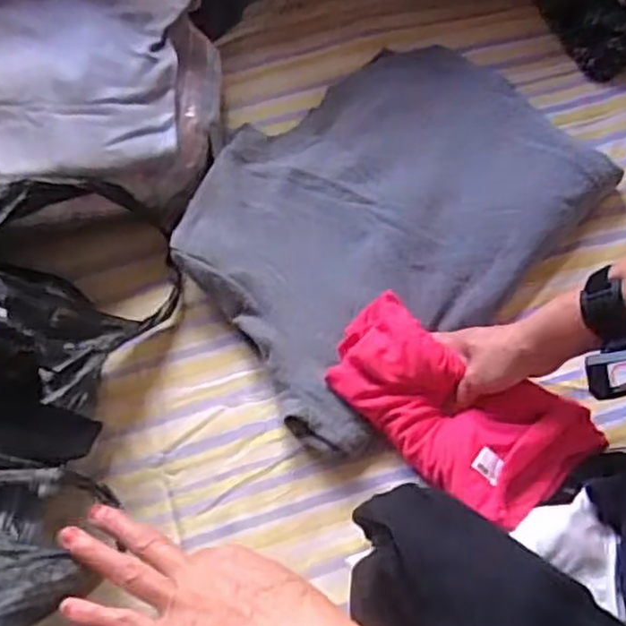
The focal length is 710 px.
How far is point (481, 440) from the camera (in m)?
0.630
